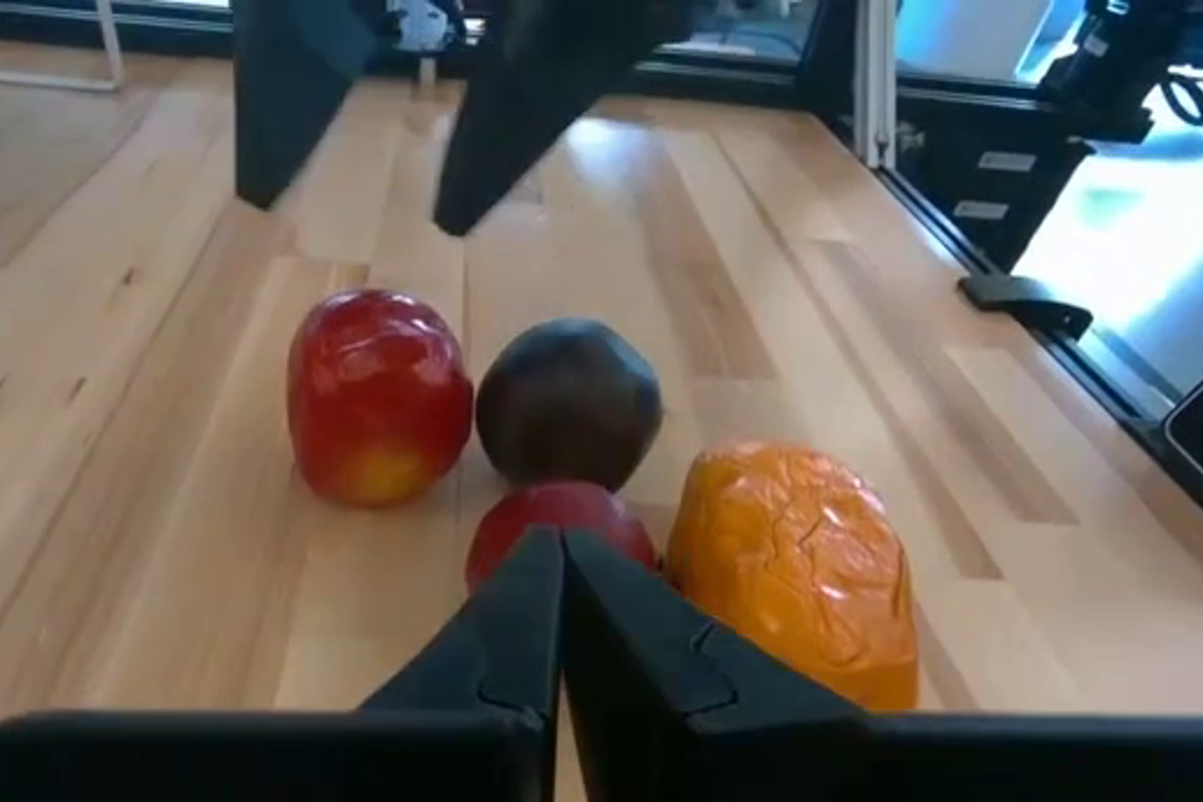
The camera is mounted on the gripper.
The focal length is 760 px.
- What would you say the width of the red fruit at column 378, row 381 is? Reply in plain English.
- The red fruit at column 378, row 381: about 5.4 centimetres.
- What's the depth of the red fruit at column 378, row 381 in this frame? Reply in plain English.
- 21.1 centimetres.
